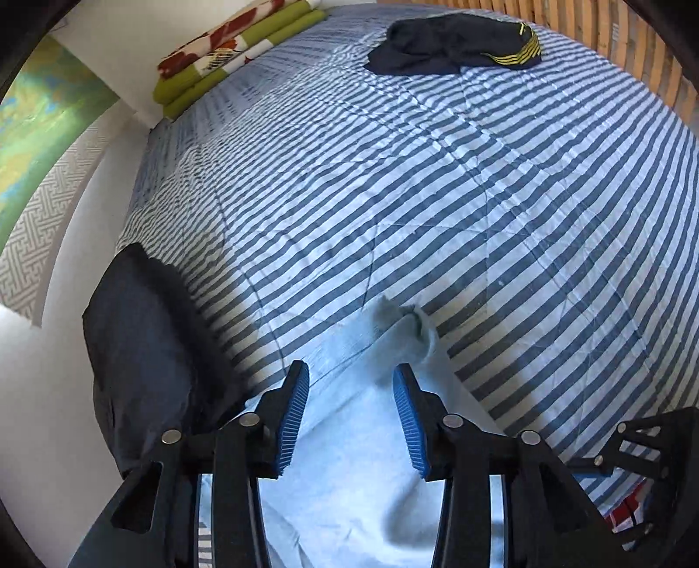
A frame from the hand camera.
Operator: How long would a straight line from pixel [315, 172] to pixel [450, 152] be, in cm? Roughly is fine. Use a full sentence.
Robot: Taking depth into account, pixel [315, 172] and pixel [450, 152] are 17 centimetres apart.
Operator: By what amount is pixel [315, 172] deeper than pixel [278, 343], in cm? Roughly is fine. Use a full sentence.
Robot: The depth offset of pixel [315, 172] relative to pixel [278, 343] is 6 centimetres.
Operator: Which one is less deep in the scene, pixel [450, 152] or pixel [150, 441]? Use a full sentence.
Robot: Between pixel [450, 152] and pixel [150, 441], the one more in the foreground is pixel [150, 441].
Operator: Camera distance of pixel [501, 152], in cm? Roughly is fine. Tell me briefly.
Robot: The depth at pixel [501, 152] is 24 centimetres.
Operator: Pixel [468, 387]: less than 30 centimetres from camera? Reply YES or NO.
Robot: YES
Operator: Report the point-to-point distance between pixel [150, 441] and pixel [468, 387]. I need it in cm. Roughly is fine. Tell me briefly.
Robot: The 3D distance between pixel [150, 441] and pixel [468, 387] comes to 31 centimetres.
Operator: Work out how far pixel [356, 116] is from the camera's viewpoint. I need it in cm. Roughly is fine. Tell me briefly.
Robot: Along the camera's viewing axis, pixel [356, 116] is 34 centimetres out.
